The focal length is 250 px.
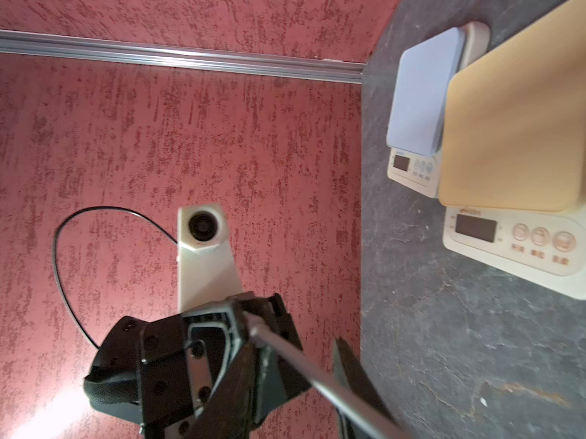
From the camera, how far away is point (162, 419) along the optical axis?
0.139 meters

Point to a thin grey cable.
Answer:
(341, 391)

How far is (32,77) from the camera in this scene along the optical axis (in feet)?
1.957

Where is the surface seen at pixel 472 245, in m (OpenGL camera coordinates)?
(0.174, -0.023, -0.242)

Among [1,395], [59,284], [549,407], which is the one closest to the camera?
[549,407]

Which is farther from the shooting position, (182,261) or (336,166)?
(336,166)

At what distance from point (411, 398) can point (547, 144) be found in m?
0.353

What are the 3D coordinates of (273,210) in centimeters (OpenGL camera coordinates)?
(-5.0, 2.2, -62.7)

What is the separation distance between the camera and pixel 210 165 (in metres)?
0.621

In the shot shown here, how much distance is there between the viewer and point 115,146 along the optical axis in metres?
0.600

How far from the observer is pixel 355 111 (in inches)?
26.53

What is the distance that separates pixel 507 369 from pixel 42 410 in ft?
2.799

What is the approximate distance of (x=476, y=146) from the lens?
22.1 cm

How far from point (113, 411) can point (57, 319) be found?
52.6 cm

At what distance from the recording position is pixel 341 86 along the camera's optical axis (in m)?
0.677

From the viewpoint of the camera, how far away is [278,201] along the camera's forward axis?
2.067ft

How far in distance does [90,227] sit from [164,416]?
0.606m

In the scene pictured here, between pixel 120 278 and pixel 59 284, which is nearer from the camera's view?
pixel 59 284
